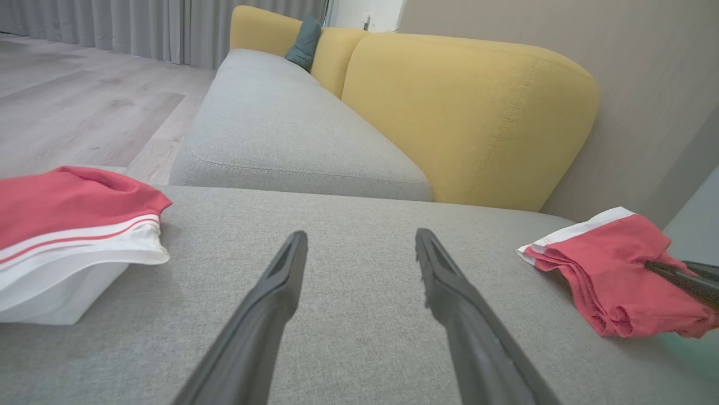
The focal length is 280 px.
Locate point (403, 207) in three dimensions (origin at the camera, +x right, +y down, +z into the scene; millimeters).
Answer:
(65, -11, 413)

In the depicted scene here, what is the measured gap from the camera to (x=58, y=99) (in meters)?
1.32

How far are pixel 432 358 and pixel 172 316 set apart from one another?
17.8 centimetres

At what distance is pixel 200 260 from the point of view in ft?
0.72

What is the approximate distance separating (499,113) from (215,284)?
2.007ft

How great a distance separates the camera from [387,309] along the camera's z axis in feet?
0.73

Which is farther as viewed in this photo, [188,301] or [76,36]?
[76,36]

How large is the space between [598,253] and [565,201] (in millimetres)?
526

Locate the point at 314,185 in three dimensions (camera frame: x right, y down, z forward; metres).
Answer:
(-0.089, -0.058, 0.538)

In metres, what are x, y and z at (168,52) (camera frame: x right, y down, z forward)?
(-1.978, -1.679, 2.745)

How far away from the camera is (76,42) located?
2.46 m

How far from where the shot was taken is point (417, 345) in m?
0.20

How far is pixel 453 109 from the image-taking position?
2.263ft

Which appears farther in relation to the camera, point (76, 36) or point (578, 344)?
point (76, 36)

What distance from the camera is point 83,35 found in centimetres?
245.4

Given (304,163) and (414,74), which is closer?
(304,163)

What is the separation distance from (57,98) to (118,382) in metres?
1.99

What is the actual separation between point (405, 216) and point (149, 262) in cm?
28.9

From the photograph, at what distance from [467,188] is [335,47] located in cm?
140.4

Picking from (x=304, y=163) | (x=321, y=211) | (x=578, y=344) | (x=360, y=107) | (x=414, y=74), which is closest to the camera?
(x=578, y=344)

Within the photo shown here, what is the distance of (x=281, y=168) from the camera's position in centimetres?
51.5

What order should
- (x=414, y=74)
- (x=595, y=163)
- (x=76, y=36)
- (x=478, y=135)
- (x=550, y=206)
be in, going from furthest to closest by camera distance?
(x=76, y=36) > (x=414, y=74) > (x=550, y=206) > (x=595, y=163) > (x=478, y=135)

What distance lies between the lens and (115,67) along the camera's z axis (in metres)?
2.09
